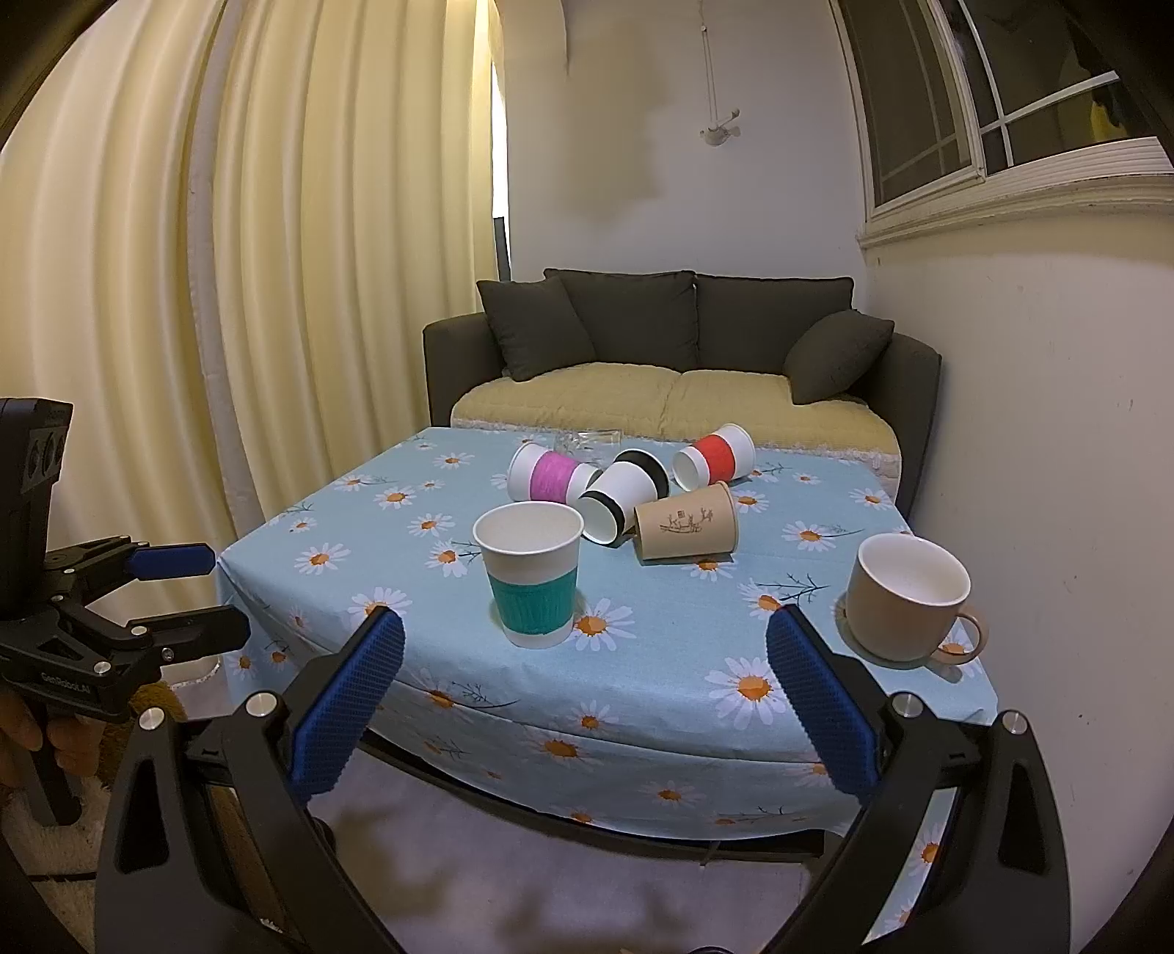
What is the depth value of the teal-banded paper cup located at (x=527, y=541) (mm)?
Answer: 302 mm
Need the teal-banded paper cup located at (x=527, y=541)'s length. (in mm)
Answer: 106 mm
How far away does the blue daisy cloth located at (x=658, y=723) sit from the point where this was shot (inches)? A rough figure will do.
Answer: 11 in
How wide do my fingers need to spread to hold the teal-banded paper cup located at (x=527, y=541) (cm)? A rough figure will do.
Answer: 6 cm
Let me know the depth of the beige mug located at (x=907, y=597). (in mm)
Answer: 235 mm
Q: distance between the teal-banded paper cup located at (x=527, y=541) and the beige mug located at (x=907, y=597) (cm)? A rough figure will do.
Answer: 26 cm
